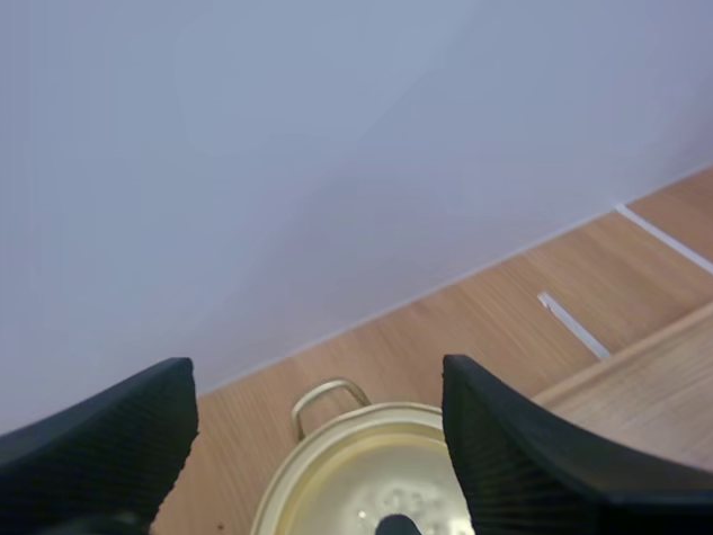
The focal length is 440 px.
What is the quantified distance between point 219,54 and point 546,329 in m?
0.35

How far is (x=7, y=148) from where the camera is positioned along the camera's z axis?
8.25 inches

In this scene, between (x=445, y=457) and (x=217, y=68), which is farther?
(x=445, y=457)

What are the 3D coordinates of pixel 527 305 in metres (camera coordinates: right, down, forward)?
(0.169, 0.038, 0.430)

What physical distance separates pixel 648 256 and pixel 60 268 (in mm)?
521

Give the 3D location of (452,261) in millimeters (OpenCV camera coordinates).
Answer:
(96, -6, 438)

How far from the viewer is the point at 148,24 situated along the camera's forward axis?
0.20 m

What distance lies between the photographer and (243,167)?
270 mm

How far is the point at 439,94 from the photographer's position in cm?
29.5

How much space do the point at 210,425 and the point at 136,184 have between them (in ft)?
0.76

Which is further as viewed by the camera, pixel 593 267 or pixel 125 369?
pixel 593 267

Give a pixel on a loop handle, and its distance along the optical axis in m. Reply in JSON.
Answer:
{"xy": [323, 390], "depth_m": 0.295}

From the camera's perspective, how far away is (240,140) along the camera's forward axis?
25.7 centimetres

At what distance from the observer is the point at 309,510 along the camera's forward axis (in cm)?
26.3

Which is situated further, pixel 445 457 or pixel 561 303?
pixel 561 303

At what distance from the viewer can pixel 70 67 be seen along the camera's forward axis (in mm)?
198

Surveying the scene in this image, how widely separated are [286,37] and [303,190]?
0.326 ft

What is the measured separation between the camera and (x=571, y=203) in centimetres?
46.1
